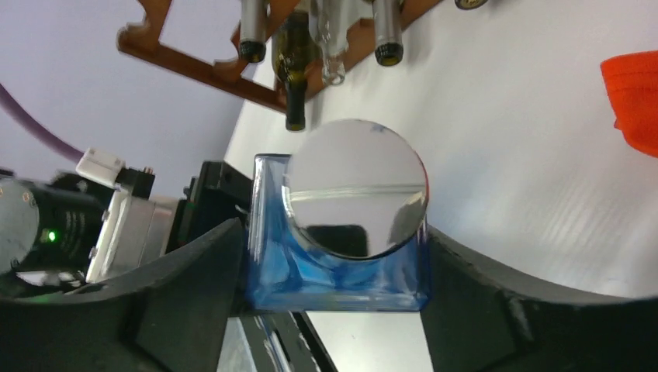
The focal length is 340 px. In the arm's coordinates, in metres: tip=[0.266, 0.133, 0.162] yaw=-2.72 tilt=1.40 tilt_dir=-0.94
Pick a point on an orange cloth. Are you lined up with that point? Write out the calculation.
Orange cloth: at (629, 70)
Spot straight below the gripper: (323, 224)
Error right in the image ≈ 0.109 m
Error up in the image ≈ 0.056 m
Image right, in the arm's axes = (cos(yaw), sin(yaw)) = (cos(-2.72), sin(-2.72)) = (-0.912, -0.409)
Image up, in the arm's axes = (-sin(yaw), cos(yaw)) = (0.409, -0.912)
Move = error right × image right + error up × image up = 0.109 × (-0.912, -0.409) + 0.056 × (0.409, -0.912) = (-0.077, -0.096) m
New position = tip + move = (0.266, 0.133) + (-0.077, -0.096) = (0.189, 0.037) m
Length of the move = √((-0.077)² + (-0.096)²) = 0.123 m
Lined up (within 0.02 m)? 0.123 ≥ 0.02, so no
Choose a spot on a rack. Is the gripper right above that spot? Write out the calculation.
Rack: at (220, 75)
Spot straight below the gripper: (323, 224)
Error right in the image ≈ -0.279 m
Error up in the image ≈ 0.299 m
Image right, in the arm's axes = (cos(yaw), sin(yaw)) = (cos(-2.72), sin(-2.72)) = (-0.912, -0.409)
Image up, in the arm's axes = (-sin(yaw), cos(yaw)) = (0.409, -0.912)
Move = error right × image right + error up × image up = -0.279 × (-0.912, -0.409) + 0.299 × (0.409, -0.912) = (0.377, -0.159) m
New position = tip + move = (0.266, 0.133) + (0.377, -0.159) = (0.643, -0.026) m
Length of the move = √(0.377² + (-0.159)²) = 0.409 m
Lined up (within 0.02 m)? 0.409 ≥ 0.02, so no
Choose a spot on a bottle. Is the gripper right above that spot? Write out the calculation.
Bottle: at (252, 49)
Spot straight below the gripper: (323, 224)
Error right in the image ≈ -0.144 m
Error up in the image ≈ 0.232 m
Image right, in the arm's axes = (cos(yaw), sin(yaw)) = (cos(-2.72), sin(-2.72)) = (-0.912, -0.409)
Image up, in the arm's axes = (-sin(yaw), cos(yaw)) = (0.409, -0.912)
Move = error right × image right + error up × image up = -0.144 × (-0.912, -0.409) + 0.232 × (0.409, -0.912) = (0.226, -0.153) m
New position = tip + move = (0.266, 0.133) + (0.226, -0.153) = (0.492, -0.020) m
Length of the move = √(0.226² + (-0.153)²) = 0.273 m
Lined up (within 0.02 m)? 0.273 ≥ 0.02, so no
